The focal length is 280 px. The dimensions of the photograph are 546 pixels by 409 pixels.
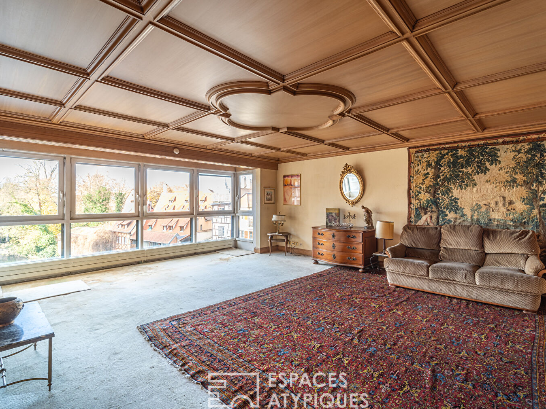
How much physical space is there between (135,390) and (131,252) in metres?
4.48

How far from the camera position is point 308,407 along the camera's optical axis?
1.75m

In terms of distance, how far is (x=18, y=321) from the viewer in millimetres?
2205

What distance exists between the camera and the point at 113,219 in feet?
19.3

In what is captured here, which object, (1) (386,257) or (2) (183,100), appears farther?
(1) (386,257)

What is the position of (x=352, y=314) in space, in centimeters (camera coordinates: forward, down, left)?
(321, 130, -94)

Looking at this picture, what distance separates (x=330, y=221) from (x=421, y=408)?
4763 mm

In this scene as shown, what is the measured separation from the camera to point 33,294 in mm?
4100

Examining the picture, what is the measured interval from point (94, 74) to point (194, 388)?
2737 mm

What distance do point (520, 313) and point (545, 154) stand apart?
92.2 inches

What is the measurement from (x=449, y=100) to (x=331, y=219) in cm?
373

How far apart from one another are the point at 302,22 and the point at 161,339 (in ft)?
9.60

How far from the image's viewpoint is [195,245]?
7086 mm

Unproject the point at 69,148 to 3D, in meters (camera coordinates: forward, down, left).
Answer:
(5.20, -1.00, 3.63)

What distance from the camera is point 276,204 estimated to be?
774 cm

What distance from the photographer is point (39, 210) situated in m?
5.12

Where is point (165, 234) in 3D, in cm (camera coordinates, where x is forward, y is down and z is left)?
(672, 73, 253)

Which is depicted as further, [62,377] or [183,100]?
[183,100]

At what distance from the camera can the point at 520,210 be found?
398cm

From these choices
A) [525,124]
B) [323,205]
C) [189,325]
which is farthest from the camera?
[323,205]

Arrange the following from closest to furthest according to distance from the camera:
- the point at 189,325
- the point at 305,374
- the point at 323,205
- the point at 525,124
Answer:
the point at 305,374
the point at 189,325
the point at 525,124
the point at 323,205

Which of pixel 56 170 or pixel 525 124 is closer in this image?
pixel 525 124

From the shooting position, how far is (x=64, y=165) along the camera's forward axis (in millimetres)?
5320
